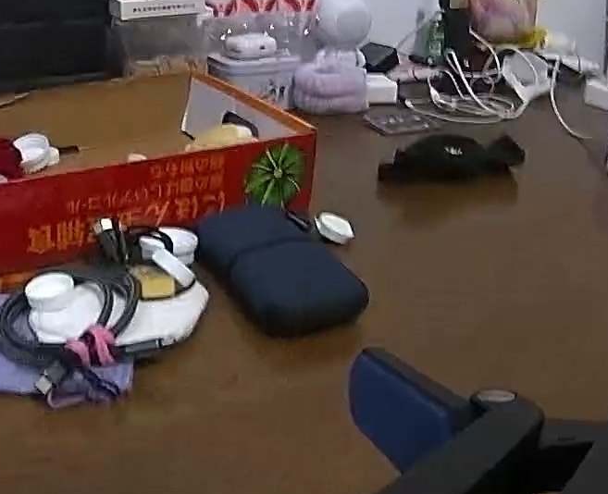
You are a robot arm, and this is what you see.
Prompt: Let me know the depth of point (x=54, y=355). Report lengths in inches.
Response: About 13 in

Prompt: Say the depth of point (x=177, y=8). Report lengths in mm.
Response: About 673 mm

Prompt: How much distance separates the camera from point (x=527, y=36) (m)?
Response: About 1.08 m

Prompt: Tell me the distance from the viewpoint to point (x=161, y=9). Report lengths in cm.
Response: About 66 cm

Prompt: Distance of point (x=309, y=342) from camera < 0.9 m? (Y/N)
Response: Y

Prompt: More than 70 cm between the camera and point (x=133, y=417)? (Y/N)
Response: N

